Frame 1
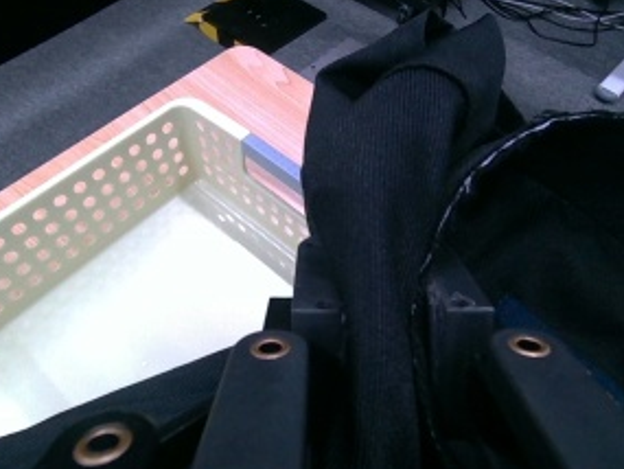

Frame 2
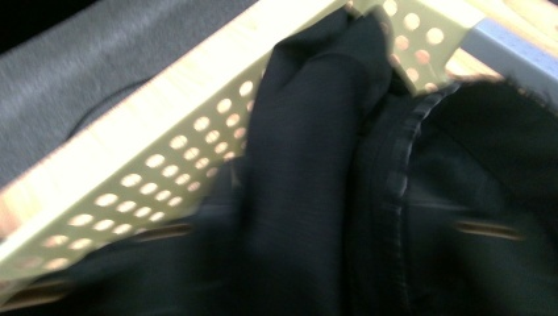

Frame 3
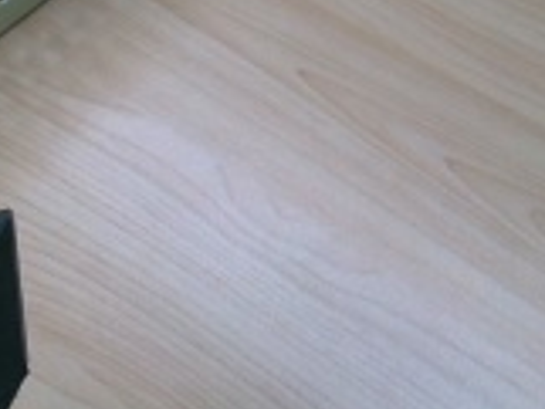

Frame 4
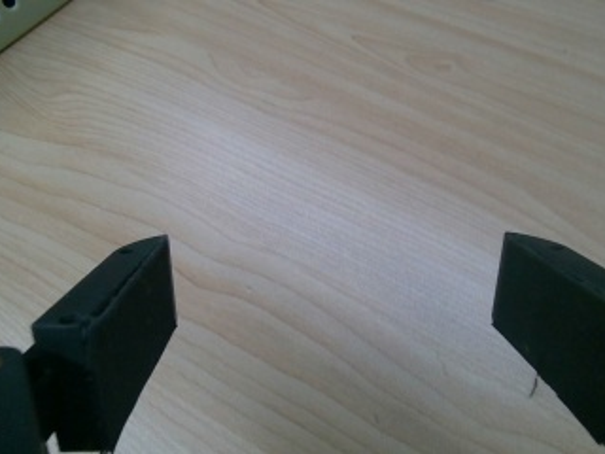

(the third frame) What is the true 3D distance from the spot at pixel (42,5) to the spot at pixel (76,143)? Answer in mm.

85

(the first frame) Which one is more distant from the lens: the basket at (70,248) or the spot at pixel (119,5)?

spot at pixel (119,5)

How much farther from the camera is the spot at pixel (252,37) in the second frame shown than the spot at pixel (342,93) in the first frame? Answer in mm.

141

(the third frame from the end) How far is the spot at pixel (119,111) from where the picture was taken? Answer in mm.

239

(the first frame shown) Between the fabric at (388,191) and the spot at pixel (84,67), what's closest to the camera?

fabric at (388,191)

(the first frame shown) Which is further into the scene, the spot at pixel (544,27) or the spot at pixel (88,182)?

spot at pixel (544,27)

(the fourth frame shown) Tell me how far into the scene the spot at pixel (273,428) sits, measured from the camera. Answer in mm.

163

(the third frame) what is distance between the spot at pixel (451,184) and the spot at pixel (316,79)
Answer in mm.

76

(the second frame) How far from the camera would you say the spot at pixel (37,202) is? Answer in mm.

221

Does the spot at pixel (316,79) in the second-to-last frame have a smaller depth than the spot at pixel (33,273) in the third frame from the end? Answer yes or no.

no

